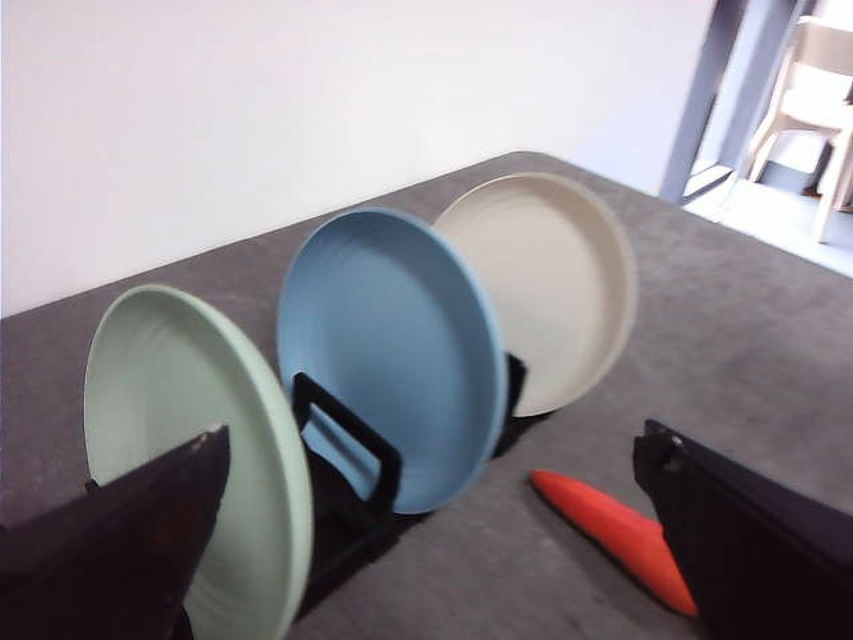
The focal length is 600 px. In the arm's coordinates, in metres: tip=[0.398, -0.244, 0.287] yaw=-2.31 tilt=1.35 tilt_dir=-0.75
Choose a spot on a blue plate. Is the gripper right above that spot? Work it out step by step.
Blue plate: at (387, 319)
Where the gripper would land: below the picture
Offset right in the picture ≈ -0.026 m
Offset up in the picture ≈ 0.260 m
Picture right, in the arm's axes = (cos(yaw), sin(yaw)) = (cos(-2.31), sin(-2.31)) = (-0.674, -0.739)
Picture up, in the arm's axes = (-sin(yaw), cos(yaw)) = (0.739, -0.674)
Move = offset right * picture right + offset up * picture up = -0.026 * (-0.674, -0.739) + 0.260 * (0.739, -0.674) = (0.210, -0.156) m
Target = tip + move = (0.398, -0.244) + (0.210, -0.156) = (0.608, -0.400) m
Length of the move = sqrt(0.210^2 + (-0.156)^2) = 0.262 m
Lined up (within 0.02 m)? 0.262 >= 0.02, so no
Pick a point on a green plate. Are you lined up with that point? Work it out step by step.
Green plate: at (173, 370)
Where the gripper would land: below the picture
Offset right in the picture ≈ -0.142 m
Offset up in the picture ≈ 0.180 m
Picture right, in the arm's axes = (cos(yaw), sin(yaw)) = (cos(-2.31), sin(-2.31)) = (-0.674, -0.739)
Picture up, in the arm's axes = (-sin(yaw), cos(yaw)) = (0.739, -0.674)
Move = offset right * picture right + offset up * picture up = -0.142 * (-0.674, -0.739) + 0.180 * (0.739, -0.674) = (0.229, -0.016) m
Target = tip + move = (0.398, -0.244) + (0.229, -0.016) = (0.627, -0.260) m
Length of the move = sqrt(0.229^2 + (-0.016)^2) = 0.230 m
Lined up (within 0.02 m)? 0.230 >= 0.02, so no
